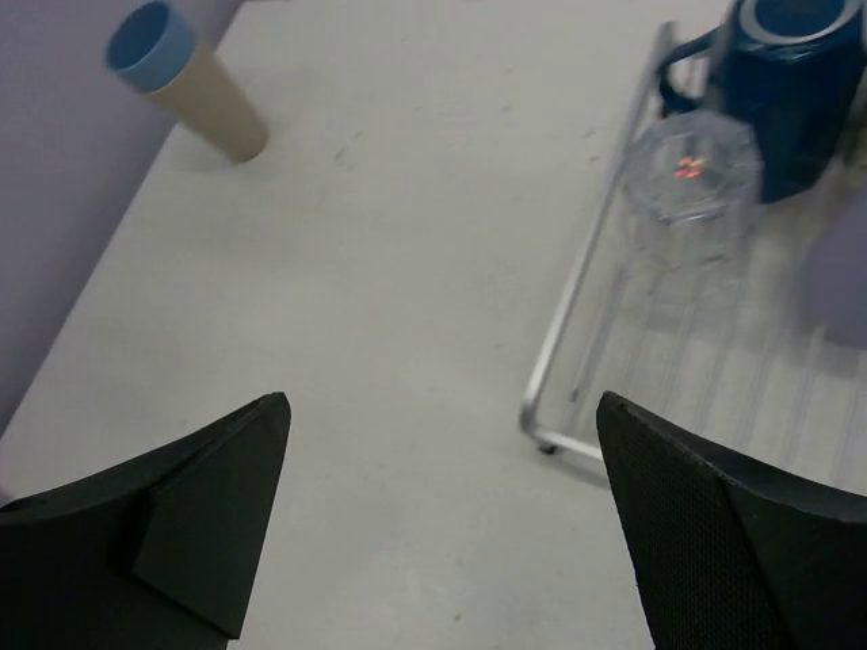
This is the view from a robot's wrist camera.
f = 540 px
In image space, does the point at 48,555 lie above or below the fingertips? Below.
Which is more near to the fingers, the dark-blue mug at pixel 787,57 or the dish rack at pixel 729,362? The dark-blue mug.
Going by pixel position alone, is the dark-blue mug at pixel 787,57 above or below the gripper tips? Above.
